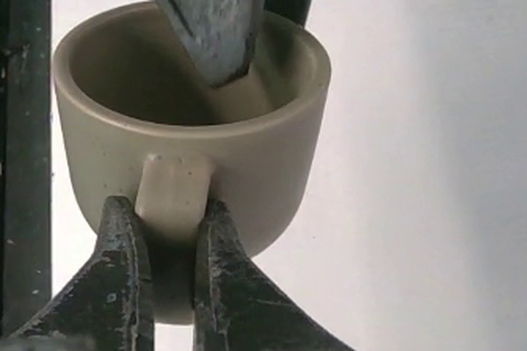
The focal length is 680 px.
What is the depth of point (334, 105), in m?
0.334
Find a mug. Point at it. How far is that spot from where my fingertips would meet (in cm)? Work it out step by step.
Where the fingertips would meet: pixel (178, 214), depth ≈ 14.9 cm
Mug: pixel (178, 141), depth ≈ 13.3 cm
Forward = object depth - fingertip depth = 13.3 - 14.9 = -1.6 cm
Right of the fingertips ≈ 0.0 cm
Down from the fingertips ≈ -1.6 cm
Distance = sqrt(forward^2 + right^2 + down^2) = sqrt((-1.6)^2 + 0.0^2 + (-1.6)^2) = 2.3 cm
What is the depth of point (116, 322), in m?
0.082
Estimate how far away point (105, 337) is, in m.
0.077
